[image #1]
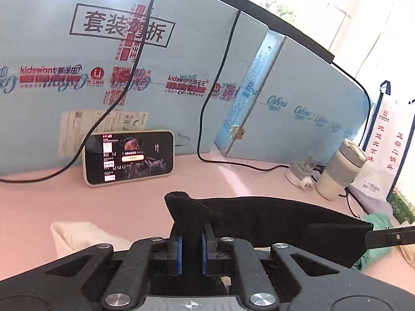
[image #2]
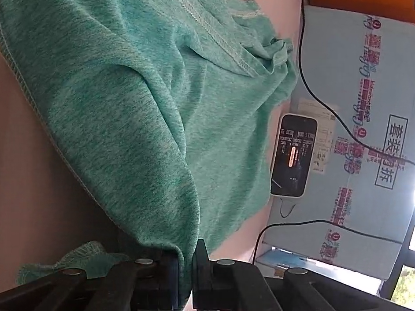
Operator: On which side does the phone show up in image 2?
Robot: Right
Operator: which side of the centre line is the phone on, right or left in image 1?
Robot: Left
